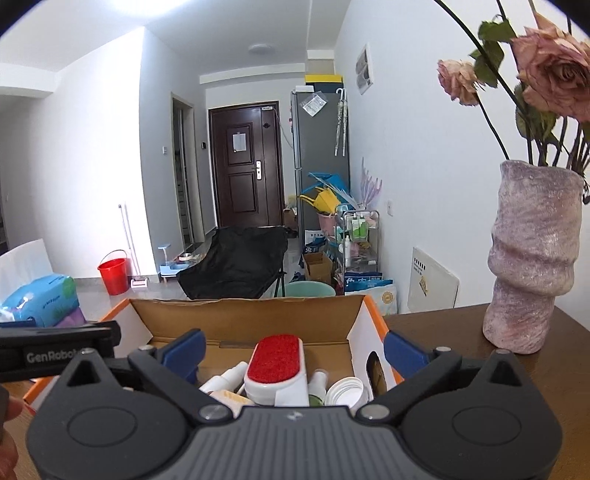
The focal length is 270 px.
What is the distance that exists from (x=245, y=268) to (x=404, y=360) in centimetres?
149.1

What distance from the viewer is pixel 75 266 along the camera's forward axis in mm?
2464

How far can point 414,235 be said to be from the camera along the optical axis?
4.158 ft

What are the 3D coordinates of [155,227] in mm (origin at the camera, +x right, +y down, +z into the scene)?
(-1442, -401, 2545)

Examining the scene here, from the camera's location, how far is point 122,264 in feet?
7.73

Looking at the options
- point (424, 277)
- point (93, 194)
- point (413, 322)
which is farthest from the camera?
point (93, 194)

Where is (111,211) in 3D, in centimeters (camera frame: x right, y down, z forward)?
(-186.0, -55.6, 227.4)

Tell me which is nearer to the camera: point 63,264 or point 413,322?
point 413,322

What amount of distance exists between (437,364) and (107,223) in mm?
3032

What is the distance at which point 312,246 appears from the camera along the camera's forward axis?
103.46 inches

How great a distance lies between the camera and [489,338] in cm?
30.5

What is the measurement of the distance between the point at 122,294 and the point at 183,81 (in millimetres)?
2891

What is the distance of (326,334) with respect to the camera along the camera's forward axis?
0.34m

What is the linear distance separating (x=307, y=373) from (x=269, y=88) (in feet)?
15.14

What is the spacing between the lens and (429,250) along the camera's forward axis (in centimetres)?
111.0

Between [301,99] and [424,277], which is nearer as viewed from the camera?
[424,277]

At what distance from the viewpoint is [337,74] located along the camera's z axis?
8.530 ft

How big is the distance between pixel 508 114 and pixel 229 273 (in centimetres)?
150.5

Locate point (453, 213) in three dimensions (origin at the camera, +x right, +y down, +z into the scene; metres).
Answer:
(0.581, -0.196, 0.882)

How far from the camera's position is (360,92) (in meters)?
1.85

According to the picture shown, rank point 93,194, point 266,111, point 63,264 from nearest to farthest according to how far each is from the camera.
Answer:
point 93,194, point 63,264, point 266,111

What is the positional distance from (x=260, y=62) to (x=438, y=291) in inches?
160.07

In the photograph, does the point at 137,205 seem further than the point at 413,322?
Yes
